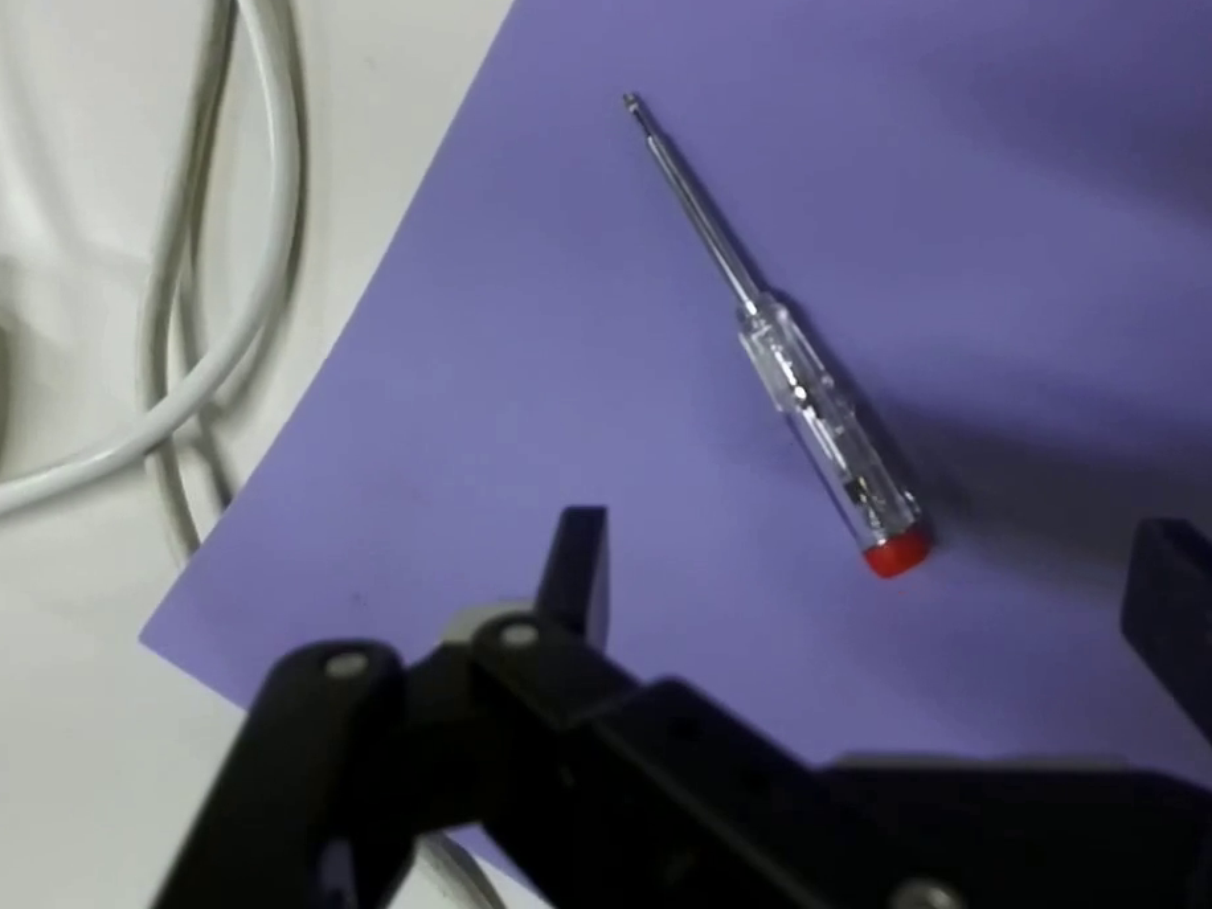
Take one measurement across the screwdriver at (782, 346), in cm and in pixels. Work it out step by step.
Actual size ≈ 14.0 cm
Edges: (633, 92), (912, 567)
Size in the image = √((912 − 633)² + (567 − 92)²) = 551 px
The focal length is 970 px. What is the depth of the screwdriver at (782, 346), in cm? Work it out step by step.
Distance from the camera = focal length × actual size ÷ size in the image = 970 × 14.0 ÷ 551 = 24.6 cm
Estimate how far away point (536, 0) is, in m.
0.26
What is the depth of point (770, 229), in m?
0.25
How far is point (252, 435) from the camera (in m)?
0.29
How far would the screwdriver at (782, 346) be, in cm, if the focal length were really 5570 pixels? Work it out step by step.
Distance from the camera = focal length × actual size ÷ size in the image = 5570 × 14.0 ÷ 551 = 141.5 cm
